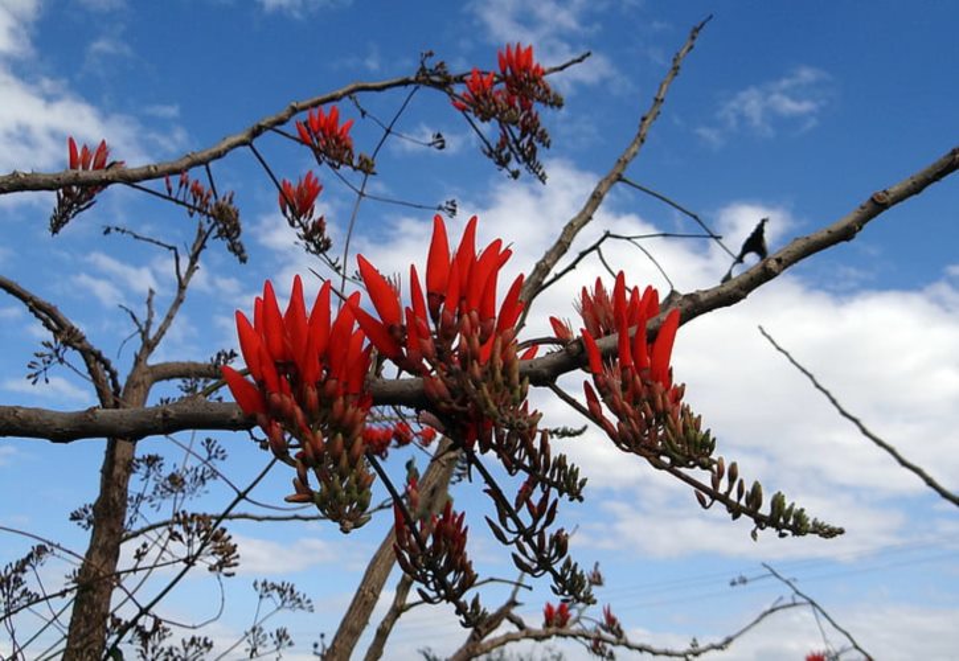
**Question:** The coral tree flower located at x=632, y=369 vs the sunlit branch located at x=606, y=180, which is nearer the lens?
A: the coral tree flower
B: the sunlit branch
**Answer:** A: the coral tree flower

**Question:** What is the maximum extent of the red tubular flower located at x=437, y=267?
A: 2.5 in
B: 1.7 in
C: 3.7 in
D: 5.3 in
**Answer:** A: 2.5 in

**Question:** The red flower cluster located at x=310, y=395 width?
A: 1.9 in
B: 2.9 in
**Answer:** B: 2.9 in

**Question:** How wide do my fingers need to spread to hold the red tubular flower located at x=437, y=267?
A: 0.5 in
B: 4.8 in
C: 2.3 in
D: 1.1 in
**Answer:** A: 0.5 in

